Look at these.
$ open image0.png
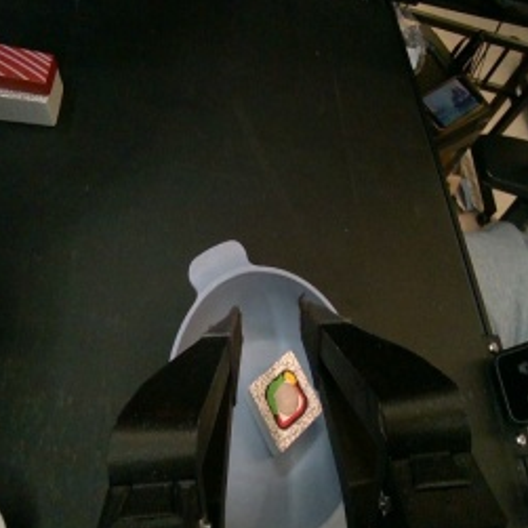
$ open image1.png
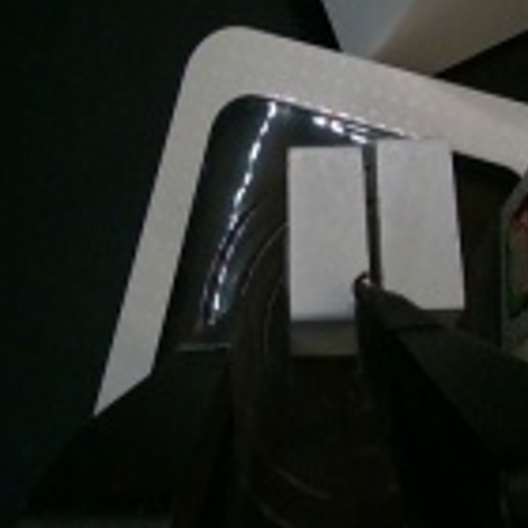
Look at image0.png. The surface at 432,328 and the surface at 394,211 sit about 86 mm from each other.
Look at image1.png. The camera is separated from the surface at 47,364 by 200 mm.
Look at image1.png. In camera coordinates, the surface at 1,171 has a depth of 215 mm.
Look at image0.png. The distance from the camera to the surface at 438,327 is 275 mm.
